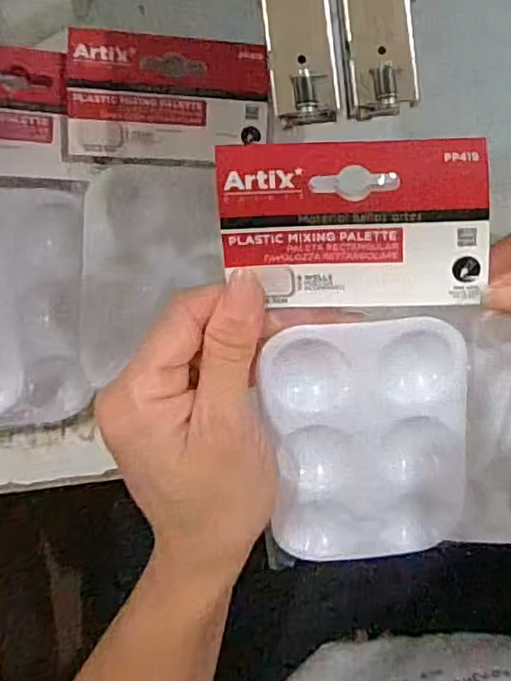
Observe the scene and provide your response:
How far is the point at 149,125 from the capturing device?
0.32m

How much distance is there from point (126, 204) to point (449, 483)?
21.3cm

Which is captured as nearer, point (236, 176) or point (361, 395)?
point (236, 176)

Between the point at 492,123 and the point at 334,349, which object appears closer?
the point at 334,349

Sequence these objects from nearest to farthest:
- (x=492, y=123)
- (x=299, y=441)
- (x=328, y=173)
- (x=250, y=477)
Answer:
(x=328, y=173) < (x=250, y=477) < (x=299, y=441) < (x=492, y=123)

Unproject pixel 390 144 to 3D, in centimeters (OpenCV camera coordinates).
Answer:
(4.9, -7.2, 21.1)

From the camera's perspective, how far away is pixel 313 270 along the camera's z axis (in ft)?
0.76

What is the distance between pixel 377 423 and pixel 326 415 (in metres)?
0.02

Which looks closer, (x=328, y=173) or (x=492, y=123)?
(x=328, y=173)

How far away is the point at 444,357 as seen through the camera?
243 millimetres

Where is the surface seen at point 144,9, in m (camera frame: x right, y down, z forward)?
(-0.059, -0.177, 0.312)

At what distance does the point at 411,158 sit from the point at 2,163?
0.696ft

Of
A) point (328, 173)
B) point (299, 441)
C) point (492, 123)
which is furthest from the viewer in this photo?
point (492, 123)

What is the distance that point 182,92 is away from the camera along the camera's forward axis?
0.31m

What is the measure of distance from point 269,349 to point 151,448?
0.177ft

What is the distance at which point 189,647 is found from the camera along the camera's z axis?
281 mm

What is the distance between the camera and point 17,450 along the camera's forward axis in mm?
398

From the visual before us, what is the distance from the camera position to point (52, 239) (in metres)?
0.33

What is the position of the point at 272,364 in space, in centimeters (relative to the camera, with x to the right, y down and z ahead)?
(0.8, 0.8, 25.0)

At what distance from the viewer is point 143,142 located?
32.2 cm

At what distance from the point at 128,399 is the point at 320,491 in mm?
100

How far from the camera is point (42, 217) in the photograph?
328mm

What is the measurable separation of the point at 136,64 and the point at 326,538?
0.25 metres
